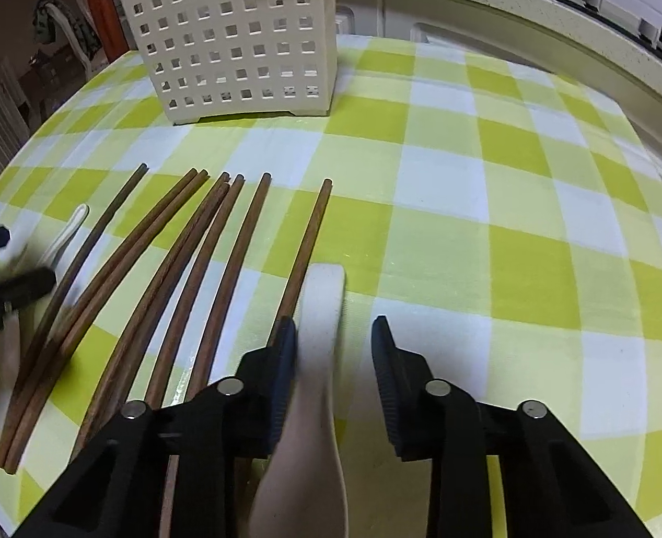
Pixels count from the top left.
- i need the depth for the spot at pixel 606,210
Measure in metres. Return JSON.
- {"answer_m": 0.168}
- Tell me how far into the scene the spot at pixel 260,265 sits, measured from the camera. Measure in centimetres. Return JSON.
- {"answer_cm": 16.1}
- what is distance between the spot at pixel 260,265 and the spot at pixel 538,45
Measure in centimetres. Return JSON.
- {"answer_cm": 45.1}
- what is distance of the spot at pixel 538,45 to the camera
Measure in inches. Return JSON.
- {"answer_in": 11.3}
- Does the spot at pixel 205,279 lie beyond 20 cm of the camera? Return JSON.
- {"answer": false}
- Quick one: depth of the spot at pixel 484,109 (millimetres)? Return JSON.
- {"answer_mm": 228}
